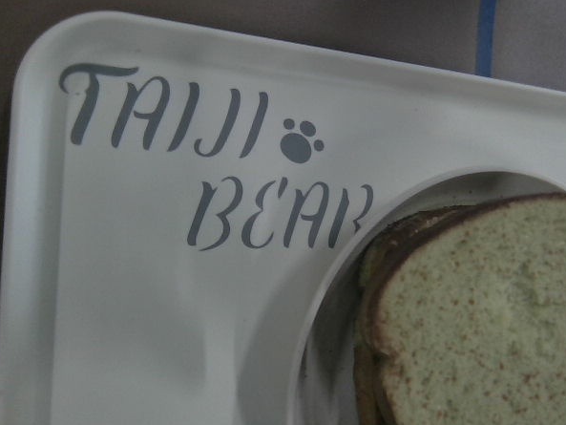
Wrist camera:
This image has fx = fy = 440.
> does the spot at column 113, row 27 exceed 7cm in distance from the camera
Yes.
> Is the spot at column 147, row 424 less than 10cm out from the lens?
No.
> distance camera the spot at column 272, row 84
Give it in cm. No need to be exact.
Roughly 19cm.
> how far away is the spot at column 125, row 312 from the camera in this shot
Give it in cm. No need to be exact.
Roughly 17cm.
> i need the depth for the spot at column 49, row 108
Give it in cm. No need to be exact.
Roughly 16cm.
